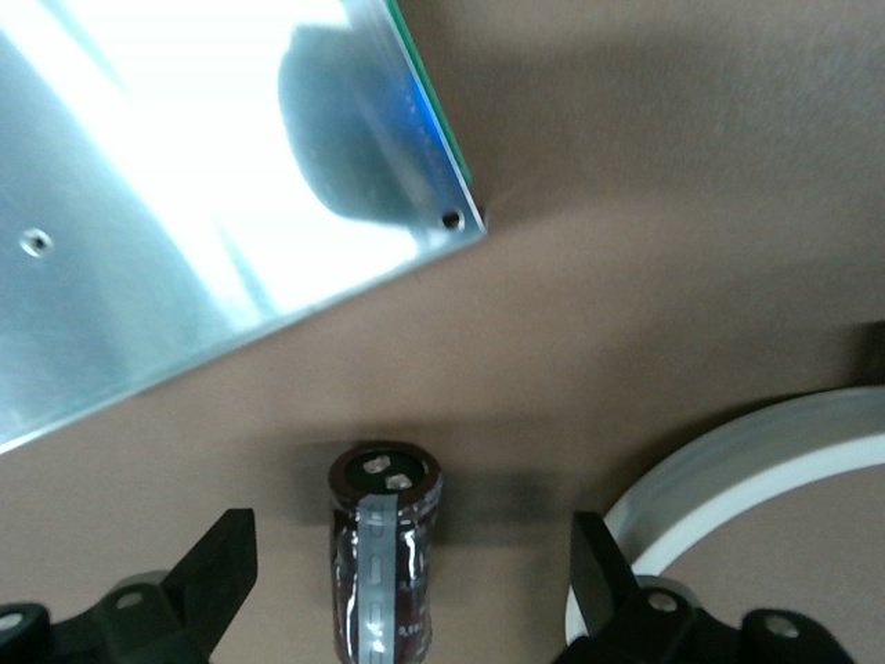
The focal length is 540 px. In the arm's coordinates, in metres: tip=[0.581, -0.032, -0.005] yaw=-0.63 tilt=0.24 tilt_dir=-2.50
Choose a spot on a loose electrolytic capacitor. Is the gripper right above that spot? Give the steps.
Loose electrolytic capacitor: at (389, 555)
Spot straight below the gripper: (413, 540)
Error right in the image ≈ -0.002 m
Error up in the image ≈ 0.016 m (measured in the arm's xy plane; from this camera angle, the point appears below the landing spot)
Image right, in the arm's axes = (cos(yaw), sin(yaw)) = (cos(-0.63), sin(-0.63)) = (0.808, -0.589)
Image up, in the arm's axes = (-sin(yaw), cos(yaw)) = (0.589, 0.808)
Move = error right · image right + error up · image up = -0.002 · (0.808, -0.589) + 0.016 · (0.589, 0.808) = (0.008, 0.014) m
New position = tip + move = (0.581, -0.032) + (0.008, 0.014) = (0.589, -0.018) m
Length of the move = √(0.008² + 0.014²) = 0.016 m
Lined up (within 0.02 m)? 0.016 < 0.02, so yes
